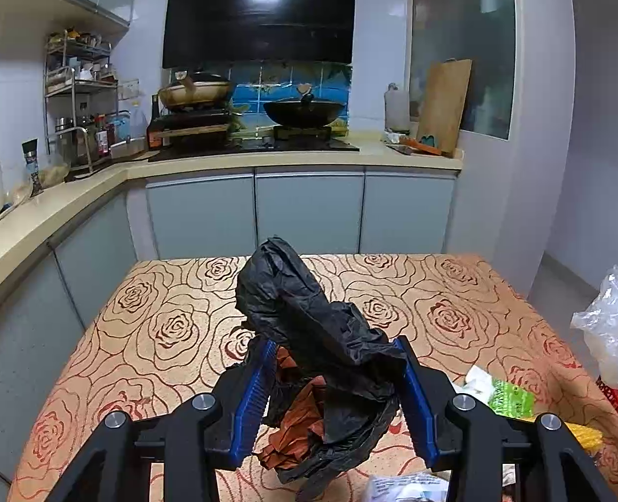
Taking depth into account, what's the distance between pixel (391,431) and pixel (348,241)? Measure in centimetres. Estimated: 87.9 cm.
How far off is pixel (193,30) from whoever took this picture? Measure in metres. About 0.998 m.
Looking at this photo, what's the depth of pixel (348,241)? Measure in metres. That's 1.079 m.
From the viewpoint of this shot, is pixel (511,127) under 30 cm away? No
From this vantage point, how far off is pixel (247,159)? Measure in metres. Somewhere near 0.903 m.
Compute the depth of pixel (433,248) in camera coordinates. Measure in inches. Looks like 45.8 in.
